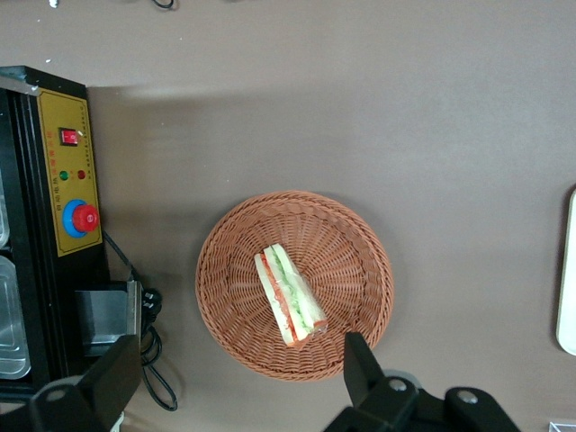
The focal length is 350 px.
(1) What would the camera-frame (x forward, y left, z up) coordinates of the sandwich be, in metres, if you shifted the origin to the gripper's fingertips?
Solution: (0.295, -0.024, -0.071)
